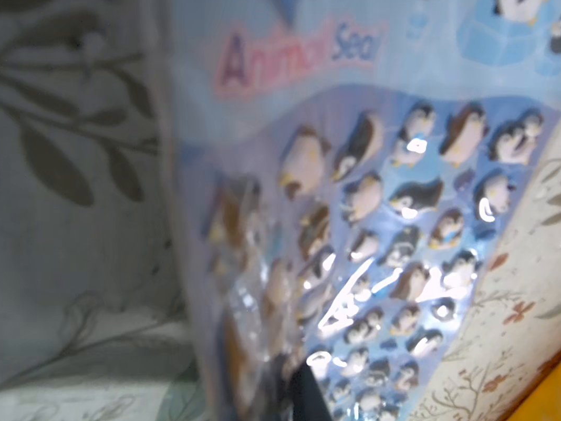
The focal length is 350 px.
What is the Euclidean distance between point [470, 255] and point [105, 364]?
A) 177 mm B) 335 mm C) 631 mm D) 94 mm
D
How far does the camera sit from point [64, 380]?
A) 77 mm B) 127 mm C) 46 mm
A
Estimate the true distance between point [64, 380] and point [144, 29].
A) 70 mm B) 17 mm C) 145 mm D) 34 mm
A
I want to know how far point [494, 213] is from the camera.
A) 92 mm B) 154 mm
A
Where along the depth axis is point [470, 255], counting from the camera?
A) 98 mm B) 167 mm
A
